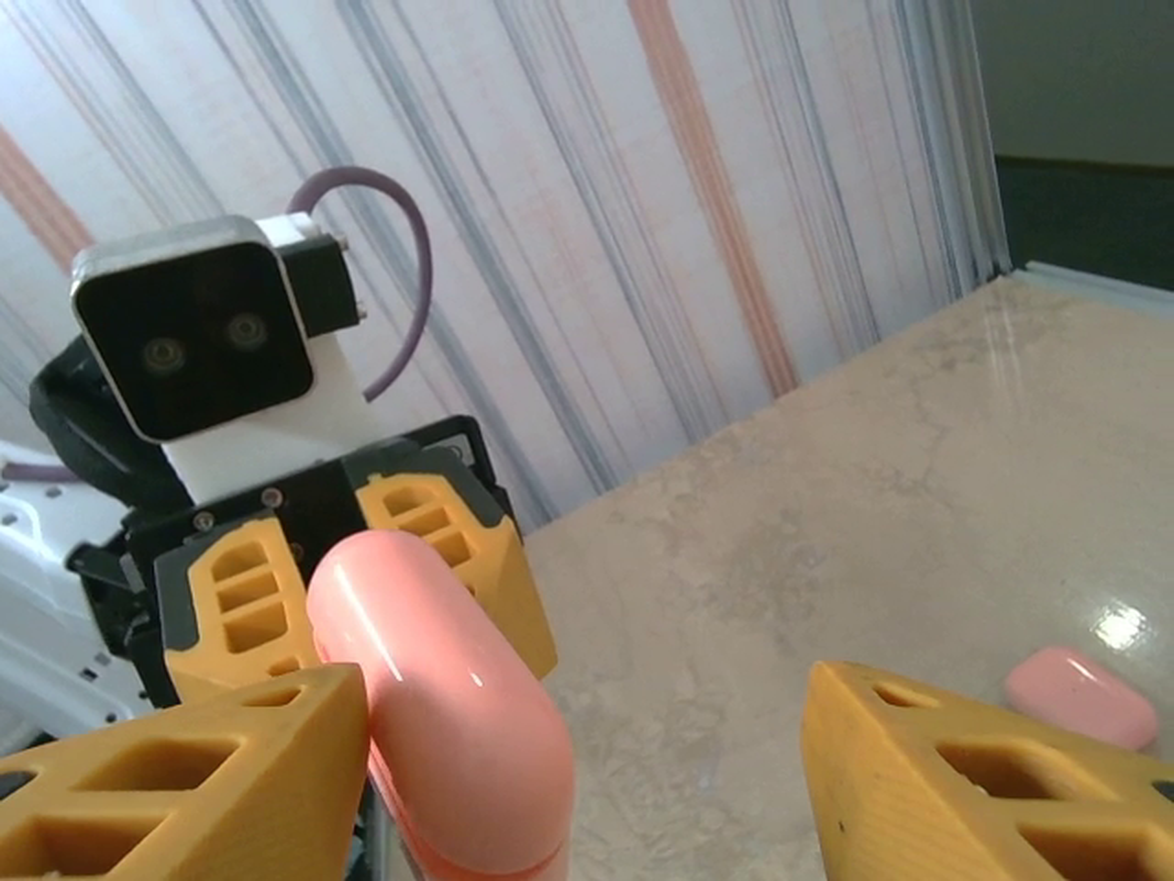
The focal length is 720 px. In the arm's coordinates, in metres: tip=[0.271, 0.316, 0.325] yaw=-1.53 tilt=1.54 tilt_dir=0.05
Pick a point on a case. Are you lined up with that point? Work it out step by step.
Case: pixel (459, 716)
Going straight down, the gripper lands: below the image
Offset right in the image ≈ -0.015 m
Offset up in the image ≈ -0.003 m
Image right, in the arm's axes = (cos(yaw), sin(yaw)) = (cos(-1.53), sin(-1.53)) = (0.041, -0.999)
Image up, in the arm's axes = (-sin(yaw), cos(yaw)) = (0.999, 0.041)
Move = offset right · image right + offset up · image up = -0.015 · (0.041, -0.999) + (-0.003) · (0.999, 0.041) = (-0.004, 0.015) m
Goal = tip + move = (0.271, 0.316) + (-0.004, 0.015) = (0.267, 0.331) m
Length of the move = √((-0.004)² + 0.015²) = 0.016 m
Lined up (within 0.02 m)? 0.016 < 0.02, so yes
